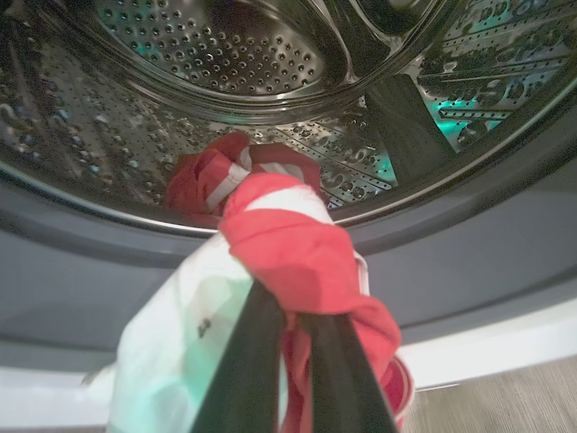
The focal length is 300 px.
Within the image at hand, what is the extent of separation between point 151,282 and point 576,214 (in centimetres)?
21.6

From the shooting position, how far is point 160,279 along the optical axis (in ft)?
0.591

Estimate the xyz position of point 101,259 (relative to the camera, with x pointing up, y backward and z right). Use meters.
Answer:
(-0.024, -0.166, -0.103)

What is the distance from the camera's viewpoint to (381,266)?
0.186 m

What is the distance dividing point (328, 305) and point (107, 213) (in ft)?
0.544

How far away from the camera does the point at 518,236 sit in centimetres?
13.8

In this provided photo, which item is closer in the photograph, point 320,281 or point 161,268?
point 320,281

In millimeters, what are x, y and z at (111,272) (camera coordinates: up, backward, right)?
(-31, -166, -97)

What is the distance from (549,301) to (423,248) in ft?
0.212

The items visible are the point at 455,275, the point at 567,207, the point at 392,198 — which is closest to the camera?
the point at 567,207

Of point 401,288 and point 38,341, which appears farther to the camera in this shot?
point 401,288

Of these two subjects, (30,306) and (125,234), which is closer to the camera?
(30,306)

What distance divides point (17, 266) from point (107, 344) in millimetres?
53

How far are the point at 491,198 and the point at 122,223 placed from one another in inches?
8.74

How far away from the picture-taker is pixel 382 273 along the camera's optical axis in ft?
0.597

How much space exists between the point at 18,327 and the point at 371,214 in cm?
20.0

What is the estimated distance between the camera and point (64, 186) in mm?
172

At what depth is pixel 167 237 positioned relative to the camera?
0.207 metres

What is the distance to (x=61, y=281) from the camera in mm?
145

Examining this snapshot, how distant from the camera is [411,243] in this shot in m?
0.182

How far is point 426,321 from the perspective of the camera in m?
0.155

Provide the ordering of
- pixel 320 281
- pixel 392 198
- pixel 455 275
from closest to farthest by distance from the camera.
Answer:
pixel 320 281, pixel 455 275, pixel 392 198

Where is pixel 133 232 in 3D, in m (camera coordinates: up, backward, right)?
(-0.010, -0.192, -0.099)
